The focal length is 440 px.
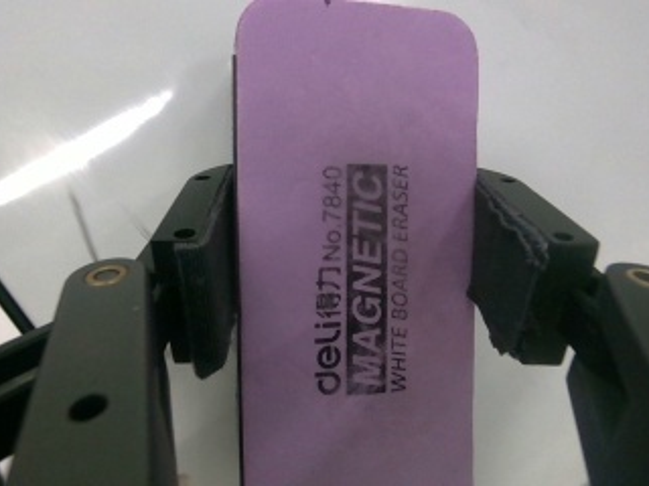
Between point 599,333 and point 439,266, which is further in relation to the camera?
point 439,266

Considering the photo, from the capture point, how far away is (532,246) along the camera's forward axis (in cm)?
7.9

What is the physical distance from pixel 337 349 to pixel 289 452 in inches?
0.99

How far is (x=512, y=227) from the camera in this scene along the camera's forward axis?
0.086 metres

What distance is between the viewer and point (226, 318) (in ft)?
0.289

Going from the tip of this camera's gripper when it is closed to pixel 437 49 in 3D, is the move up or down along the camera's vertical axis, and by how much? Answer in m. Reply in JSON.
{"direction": "up", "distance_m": 0.039}

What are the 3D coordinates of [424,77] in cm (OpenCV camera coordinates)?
(2.2, -3.7, 9.8)

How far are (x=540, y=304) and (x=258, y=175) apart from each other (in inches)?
2.37

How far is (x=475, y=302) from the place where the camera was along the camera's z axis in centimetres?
10.0

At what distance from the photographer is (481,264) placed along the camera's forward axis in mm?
97

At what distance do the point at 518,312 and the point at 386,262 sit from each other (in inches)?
1.13

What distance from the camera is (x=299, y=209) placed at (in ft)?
0.309

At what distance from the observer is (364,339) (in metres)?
0.098

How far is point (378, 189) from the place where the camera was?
3.82 inches

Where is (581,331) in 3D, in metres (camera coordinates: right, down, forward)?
(0.044, 0.015, 0.075)

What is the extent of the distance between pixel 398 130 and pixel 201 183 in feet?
0.150

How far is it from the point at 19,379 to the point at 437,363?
0.081m

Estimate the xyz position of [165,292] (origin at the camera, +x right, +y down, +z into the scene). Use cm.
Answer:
(-2.8, 0.9, 7.8)

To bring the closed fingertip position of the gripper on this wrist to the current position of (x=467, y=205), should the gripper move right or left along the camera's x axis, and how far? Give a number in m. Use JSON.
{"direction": "right", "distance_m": 0.029}

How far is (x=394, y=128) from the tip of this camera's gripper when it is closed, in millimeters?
26

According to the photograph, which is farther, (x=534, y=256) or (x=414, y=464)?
(x=414, y=464)

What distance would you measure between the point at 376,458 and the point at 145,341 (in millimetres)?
65

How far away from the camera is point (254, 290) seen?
9.3 centimetres

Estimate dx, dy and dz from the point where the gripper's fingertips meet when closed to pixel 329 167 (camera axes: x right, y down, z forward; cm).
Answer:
(-0.3, -1.2, -1.3)
